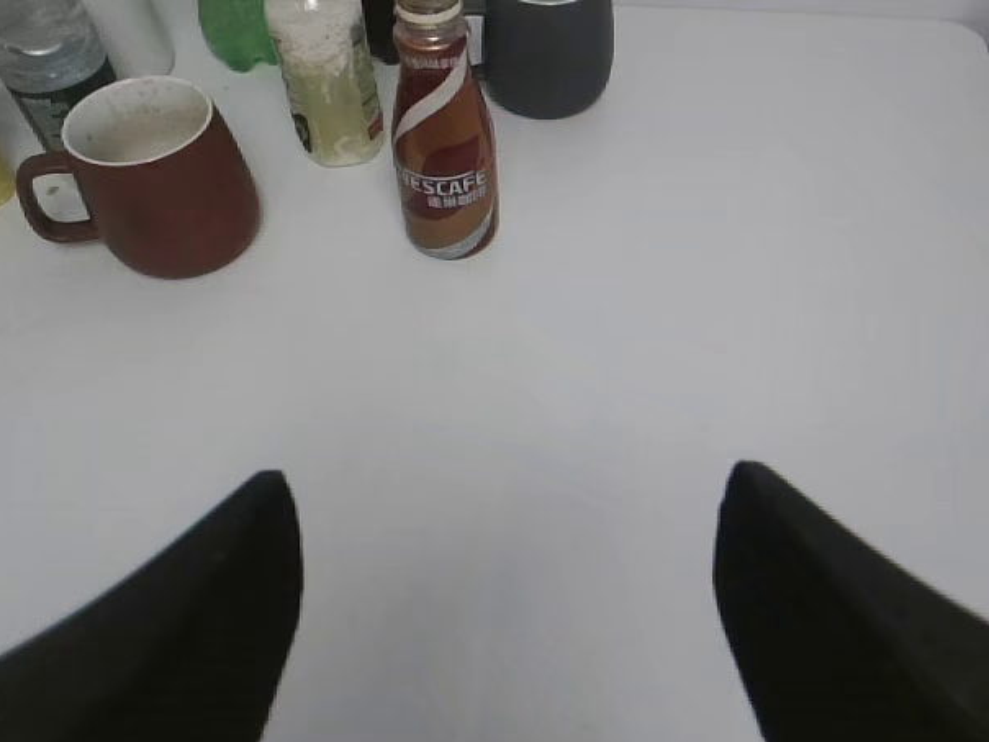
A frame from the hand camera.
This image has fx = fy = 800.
1. From the gripper's fingertips, what is the position of the cup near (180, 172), in millimetres? Axes: x right, y down, z forward.
(-171, -122, 290)
2. If the gripper had to move its fingertip point to the bottle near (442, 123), what x, y, z displacement in millimetres along the camera axes (x right, y down, z forward) would that be?
(-38, -145, 279)
